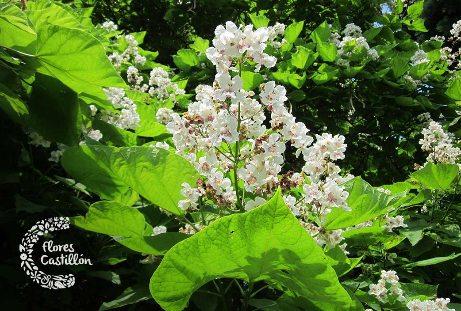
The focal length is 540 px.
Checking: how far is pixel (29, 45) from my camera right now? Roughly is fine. About 83 cm.
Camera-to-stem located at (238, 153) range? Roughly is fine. 72 cm or so.
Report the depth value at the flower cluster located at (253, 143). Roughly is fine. Roughly 69 cm.
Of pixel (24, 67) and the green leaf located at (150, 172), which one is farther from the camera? Pixel (24, 67) is the more distant one.
